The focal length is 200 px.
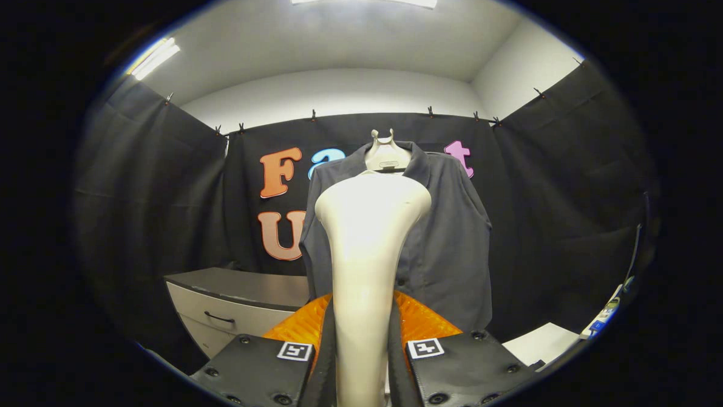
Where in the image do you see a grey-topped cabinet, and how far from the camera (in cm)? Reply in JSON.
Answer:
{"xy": [235, 300], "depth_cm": 39.4}

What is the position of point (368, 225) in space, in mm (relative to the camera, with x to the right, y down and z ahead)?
(4, 16, 128)

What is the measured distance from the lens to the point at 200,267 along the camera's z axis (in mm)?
839

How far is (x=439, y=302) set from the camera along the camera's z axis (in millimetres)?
383

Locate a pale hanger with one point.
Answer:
(387, 154)

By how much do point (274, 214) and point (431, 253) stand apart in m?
1.002

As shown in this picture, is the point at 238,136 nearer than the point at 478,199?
No

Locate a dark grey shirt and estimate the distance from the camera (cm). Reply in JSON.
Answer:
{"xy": [448, 232], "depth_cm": 43.5}

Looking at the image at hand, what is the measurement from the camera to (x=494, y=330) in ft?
2.821

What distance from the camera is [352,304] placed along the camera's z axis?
10.1 centimetres

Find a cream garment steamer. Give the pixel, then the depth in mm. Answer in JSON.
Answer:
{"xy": [366, 257], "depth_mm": 116}

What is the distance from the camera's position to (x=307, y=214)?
0.466 metres

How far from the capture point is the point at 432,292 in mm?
393

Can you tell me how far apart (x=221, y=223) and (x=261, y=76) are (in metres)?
1.842

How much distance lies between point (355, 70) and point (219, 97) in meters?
1.586

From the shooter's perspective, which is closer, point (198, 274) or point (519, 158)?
point (198, 274)

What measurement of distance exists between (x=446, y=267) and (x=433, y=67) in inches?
86.50

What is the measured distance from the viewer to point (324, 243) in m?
0.433

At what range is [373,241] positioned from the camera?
0.399ft

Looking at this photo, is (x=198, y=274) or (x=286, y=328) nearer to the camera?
(x=286, y=328)

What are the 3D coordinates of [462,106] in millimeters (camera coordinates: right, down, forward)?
(943, -1054, 1469)
